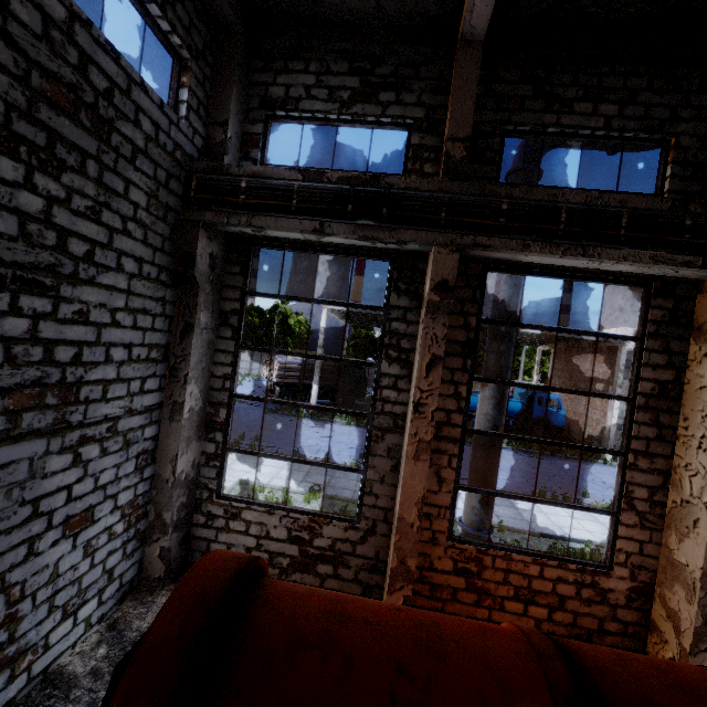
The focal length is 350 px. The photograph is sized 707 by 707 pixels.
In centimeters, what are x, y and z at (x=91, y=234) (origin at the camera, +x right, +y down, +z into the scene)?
(-325, -147, 438)

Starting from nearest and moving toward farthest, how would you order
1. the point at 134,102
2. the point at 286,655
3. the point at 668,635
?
the point at 286,655 < the point at 134,102 < the point at 668,635

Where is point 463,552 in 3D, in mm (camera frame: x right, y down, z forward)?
(2016, 3658, 6484)

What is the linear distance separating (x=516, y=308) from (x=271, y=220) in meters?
5.15

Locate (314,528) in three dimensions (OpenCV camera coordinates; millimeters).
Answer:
(-752, 3357, 6777)

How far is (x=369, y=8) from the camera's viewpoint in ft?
20.3

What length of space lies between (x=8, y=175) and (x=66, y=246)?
838 millimetres

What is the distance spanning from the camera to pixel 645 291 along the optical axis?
20.4 ft

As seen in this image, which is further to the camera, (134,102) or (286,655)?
(134,102)

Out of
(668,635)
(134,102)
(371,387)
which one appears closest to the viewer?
(134,102)

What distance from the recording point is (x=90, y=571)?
5082 mm

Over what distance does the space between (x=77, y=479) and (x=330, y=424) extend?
18747 millimetres

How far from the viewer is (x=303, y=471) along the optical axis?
14.1 metres

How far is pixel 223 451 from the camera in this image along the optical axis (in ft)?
23.0

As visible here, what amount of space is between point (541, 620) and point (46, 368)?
8594 mm

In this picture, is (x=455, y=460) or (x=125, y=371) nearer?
(x=125, y=371)

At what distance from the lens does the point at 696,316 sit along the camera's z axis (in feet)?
19.8

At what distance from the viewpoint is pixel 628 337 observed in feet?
20.4

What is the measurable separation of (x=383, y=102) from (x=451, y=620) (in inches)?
316

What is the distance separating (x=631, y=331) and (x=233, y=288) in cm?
2757

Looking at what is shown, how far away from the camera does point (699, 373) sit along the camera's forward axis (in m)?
5.82

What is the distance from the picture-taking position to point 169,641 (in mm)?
2799

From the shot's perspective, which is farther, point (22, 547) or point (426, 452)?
point (426, 452)
